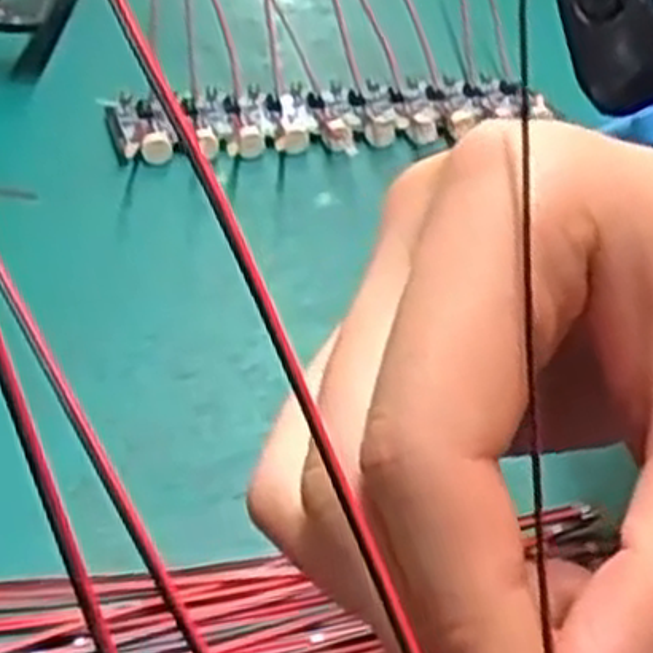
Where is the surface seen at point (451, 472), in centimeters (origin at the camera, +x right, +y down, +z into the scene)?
(1.5, 1.7, 13.8)

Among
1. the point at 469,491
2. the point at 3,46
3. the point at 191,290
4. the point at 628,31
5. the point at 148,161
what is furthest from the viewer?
the point at 3,46

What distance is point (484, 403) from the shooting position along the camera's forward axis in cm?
14.0

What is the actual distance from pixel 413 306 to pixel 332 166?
25.1 centimetres

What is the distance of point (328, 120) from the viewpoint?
0.413 m

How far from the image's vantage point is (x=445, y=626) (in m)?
0.139

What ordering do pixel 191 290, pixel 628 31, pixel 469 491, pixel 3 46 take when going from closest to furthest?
pixel 469 491
pixel 628 31
pixel 191 290
pixel 3 46

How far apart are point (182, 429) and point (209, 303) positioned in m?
0.052

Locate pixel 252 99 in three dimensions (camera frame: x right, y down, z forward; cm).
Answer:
(-2.7, -8.3, 42.2)

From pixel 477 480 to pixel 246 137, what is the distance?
0.887 ft

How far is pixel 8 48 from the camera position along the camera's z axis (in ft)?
1.444

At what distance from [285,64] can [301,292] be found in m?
0.162

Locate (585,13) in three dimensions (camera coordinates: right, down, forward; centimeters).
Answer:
(5.4, -6.5, 23.5)

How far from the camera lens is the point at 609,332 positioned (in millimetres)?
155

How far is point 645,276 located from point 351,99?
0.291m

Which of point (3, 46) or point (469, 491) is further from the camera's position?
point (3, 46)

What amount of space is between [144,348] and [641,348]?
174 mm

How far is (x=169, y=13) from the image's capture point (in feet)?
1.539

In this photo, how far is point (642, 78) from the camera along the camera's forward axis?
0.232m

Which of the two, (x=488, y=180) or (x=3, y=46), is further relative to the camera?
(x=3, y=46)

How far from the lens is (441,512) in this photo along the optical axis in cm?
13.8

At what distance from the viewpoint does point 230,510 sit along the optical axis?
25.7 centimetres

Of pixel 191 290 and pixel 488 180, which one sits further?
pixel 191 290
